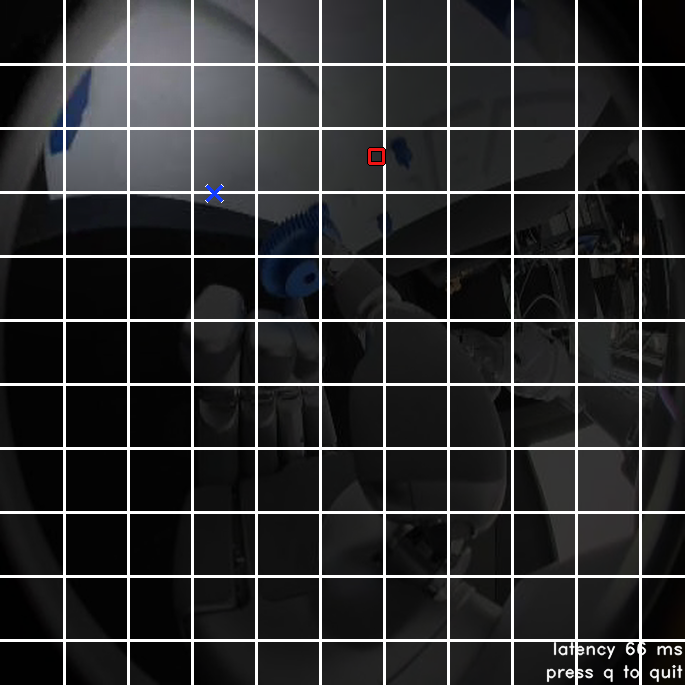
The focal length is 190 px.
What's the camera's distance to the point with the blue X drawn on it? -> approx. 11.6 cm
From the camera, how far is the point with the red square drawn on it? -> approx. 13.4 cm
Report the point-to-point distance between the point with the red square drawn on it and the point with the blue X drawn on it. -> approx. 13.5 cm
